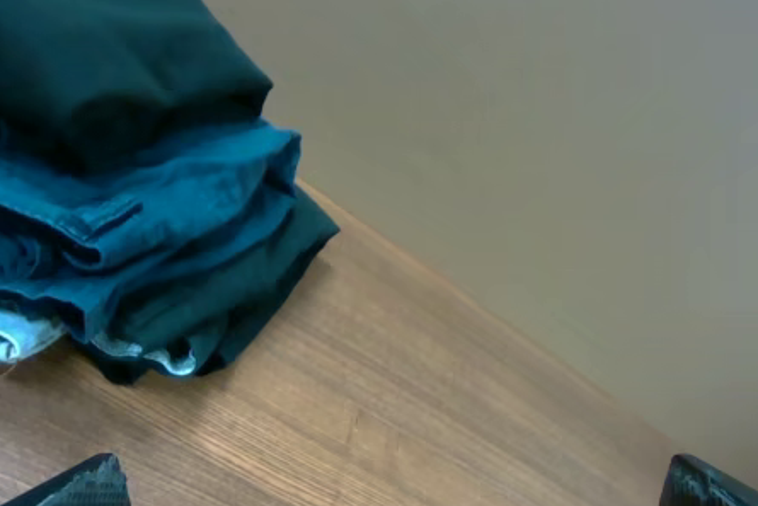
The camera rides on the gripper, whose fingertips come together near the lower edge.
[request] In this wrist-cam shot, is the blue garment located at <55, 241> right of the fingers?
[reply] no
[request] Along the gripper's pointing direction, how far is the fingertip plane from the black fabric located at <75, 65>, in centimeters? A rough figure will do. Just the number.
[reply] 16
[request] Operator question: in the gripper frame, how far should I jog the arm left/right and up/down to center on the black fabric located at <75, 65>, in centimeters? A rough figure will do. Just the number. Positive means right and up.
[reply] [-13, 6]
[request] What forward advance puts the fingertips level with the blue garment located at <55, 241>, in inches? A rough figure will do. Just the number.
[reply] 5
